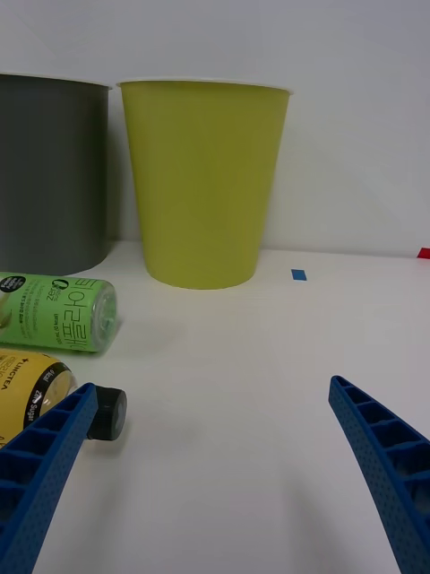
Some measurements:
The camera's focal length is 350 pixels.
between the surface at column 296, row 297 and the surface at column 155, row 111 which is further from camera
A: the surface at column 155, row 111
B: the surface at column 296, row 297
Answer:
B
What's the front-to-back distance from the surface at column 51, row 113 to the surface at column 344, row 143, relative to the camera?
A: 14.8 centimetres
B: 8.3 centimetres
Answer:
A
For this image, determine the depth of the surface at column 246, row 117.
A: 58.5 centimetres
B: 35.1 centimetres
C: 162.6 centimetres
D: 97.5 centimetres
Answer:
B
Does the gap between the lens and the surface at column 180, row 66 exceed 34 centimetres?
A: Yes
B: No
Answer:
A
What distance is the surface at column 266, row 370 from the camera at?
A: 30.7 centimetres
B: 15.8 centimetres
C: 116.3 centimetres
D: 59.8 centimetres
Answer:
A
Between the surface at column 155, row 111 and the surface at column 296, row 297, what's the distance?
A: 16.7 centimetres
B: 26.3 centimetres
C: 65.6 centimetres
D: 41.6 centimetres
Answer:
B
